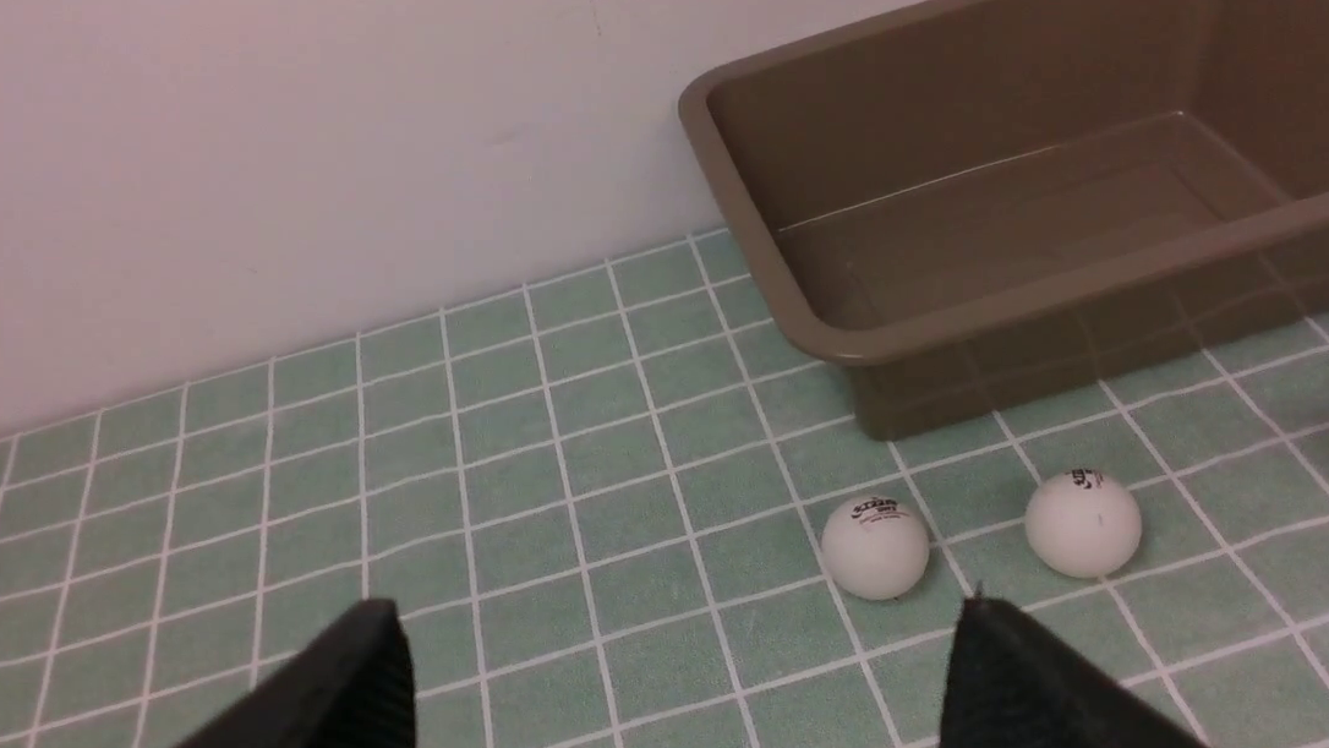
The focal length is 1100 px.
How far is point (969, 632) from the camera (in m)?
0.11
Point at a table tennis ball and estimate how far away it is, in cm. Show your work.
Position in the image: (875, 535)
Opposite edges: (821, 547), (928, 547)
Apparent size = 928 − 821 = 107 px
True size ≈ 3.9 cm
Depth = focal length × true size ÷ apparent size = 1100 × 3.9 ÷ 107 = 40.1 cm
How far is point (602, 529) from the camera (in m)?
0.48
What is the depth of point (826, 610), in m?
0.43
